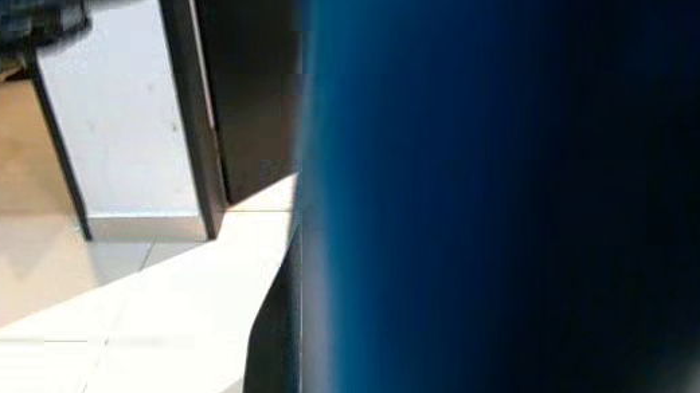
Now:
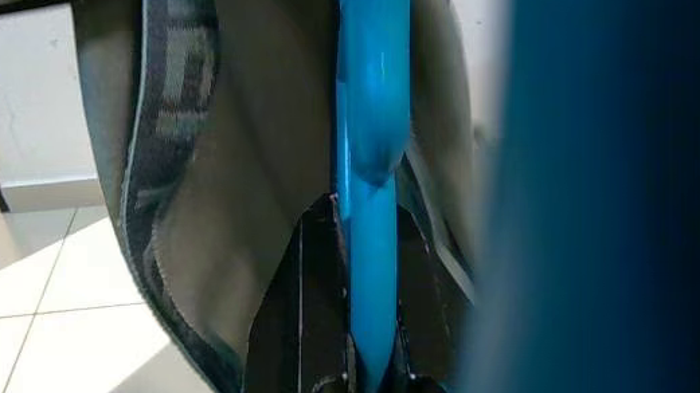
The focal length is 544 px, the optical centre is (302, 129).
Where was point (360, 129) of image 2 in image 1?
moved
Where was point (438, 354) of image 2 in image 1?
moved
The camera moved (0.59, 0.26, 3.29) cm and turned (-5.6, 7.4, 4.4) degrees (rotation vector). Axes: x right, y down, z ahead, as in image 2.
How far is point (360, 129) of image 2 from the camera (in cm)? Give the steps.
Same point in image 1: it moved, so can't triangulate
Estimated depth ≈ 7.0 cm
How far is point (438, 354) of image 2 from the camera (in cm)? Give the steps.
Same point in image 1: it moved, so can't triangulate
Estimated depth ≈ 7.3 cm
